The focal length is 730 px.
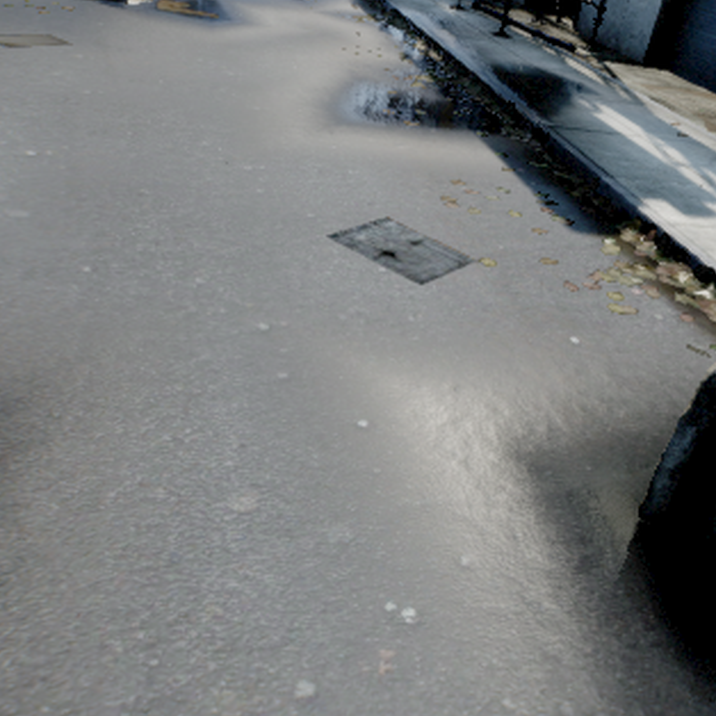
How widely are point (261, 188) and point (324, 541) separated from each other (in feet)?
12.8

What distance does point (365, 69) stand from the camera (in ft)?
35.0

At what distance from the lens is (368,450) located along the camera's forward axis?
3.58m

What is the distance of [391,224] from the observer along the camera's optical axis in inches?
234

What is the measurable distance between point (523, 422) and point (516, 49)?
11422 mm

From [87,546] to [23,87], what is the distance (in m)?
6.17

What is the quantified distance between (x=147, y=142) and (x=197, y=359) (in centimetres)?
348

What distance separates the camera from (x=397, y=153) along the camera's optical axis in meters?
7.54

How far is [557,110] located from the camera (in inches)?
374

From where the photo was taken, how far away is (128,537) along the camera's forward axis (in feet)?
9.84

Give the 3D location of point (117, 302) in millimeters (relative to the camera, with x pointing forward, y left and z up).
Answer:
(4430, 1377, 337)

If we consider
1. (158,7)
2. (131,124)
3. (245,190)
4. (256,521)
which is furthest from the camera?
(158,7)

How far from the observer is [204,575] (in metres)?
2.88

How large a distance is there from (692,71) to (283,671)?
560 inches

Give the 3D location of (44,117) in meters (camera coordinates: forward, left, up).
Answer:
(6.91, 2.81, 2.21)

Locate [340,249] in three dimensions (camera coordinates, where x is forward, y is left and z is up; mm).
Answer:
(5425, 101, 813)

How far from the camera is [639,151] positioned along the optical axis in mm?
8343

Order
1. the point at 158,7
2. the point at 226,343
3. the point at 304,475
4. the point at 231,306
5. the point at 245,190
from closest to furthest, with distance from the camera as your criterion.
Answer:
the point at 304,475, the point at 226,343, the point at 231,306, the point at 245,190, the point at 158,7

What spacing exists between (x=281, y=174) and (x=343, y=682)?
16.0 ft

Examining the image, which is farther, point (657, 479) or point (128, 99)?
point (128, 99)

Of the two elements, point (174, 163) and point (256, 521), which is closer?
point (256, 521)

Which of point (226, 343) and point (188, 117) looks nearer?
point (226, 343)

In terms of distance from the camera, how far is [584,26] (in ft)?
54.4
